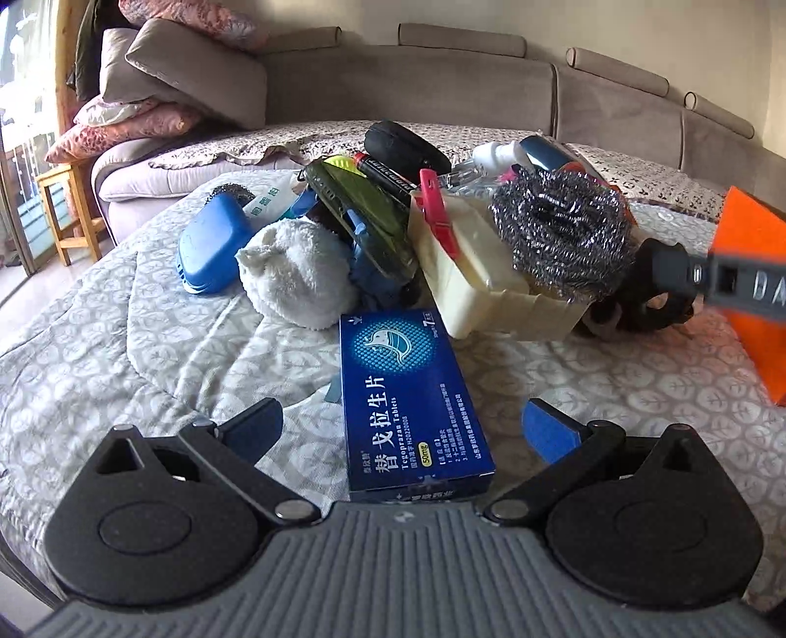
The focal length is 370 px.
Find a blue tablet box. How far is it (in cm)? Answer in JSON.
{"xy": [416, 444], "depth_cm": 11.7}
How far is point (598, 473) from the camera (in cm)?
7.4
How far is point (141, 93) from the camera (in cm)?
81.8
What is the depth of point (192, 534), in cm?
4.7
